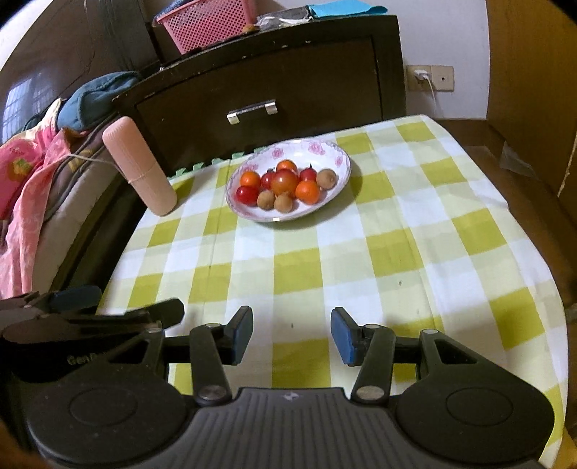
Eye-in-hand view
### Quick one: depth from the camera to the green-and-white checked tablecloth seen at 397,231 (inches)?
Approx. 12 inches

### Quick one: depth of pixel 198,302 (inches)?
Approx. 12 inches

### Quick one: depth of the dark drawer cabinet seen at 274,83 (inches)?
Approx. 15 inches

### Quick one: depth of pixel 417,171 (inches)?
Approx. 13 inches

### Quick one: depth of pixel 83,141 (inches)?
Approx. 15 inches

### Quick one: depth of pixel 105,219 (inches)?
Approx. 16 inches

